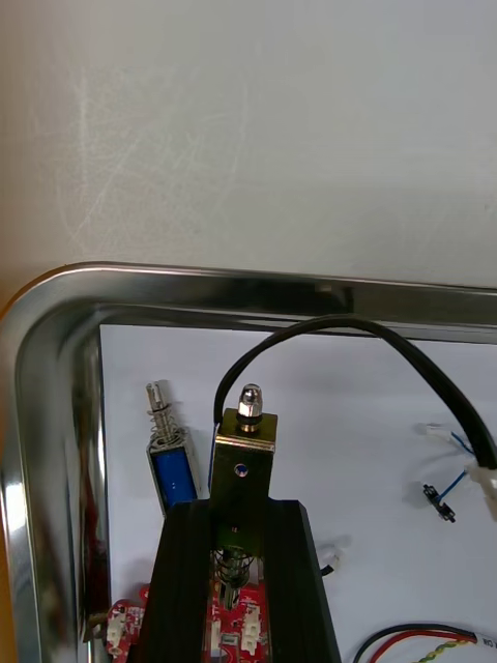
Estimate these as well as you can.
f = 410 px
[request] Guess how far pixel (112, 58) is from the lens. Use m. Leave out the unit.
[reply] 0.130
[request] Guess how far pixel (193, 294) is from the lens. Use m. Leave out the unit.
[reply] 0.118
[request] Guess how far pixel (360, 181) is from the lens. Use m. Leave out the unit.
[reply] 0.139
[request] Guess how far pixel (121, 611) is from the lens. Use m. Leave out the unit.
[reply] 0.168
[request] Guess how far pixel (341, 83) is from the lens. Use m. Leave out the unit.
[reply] 0.132
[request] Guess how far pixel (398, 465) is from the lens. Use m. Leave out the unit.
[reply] 0.164
